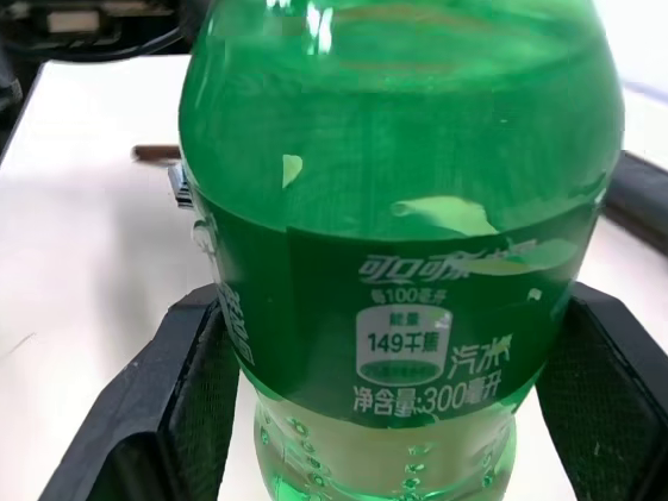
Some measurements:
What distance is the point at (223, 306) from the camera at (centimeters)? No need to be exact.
7 centimeters from the camera.

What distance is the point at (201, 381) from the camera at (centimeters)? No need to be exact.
I'd say 7 centimeters.

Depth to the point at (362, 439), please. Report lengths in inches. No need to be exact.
That's 3 inches.

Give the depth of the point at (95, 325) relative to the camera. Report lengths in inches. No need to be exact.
Close to 9 inches.

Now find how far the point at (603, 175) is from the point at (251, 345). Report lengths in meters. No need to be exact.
They're about 0.05 meters apart.

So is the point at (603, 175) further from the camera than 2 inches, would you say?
yes

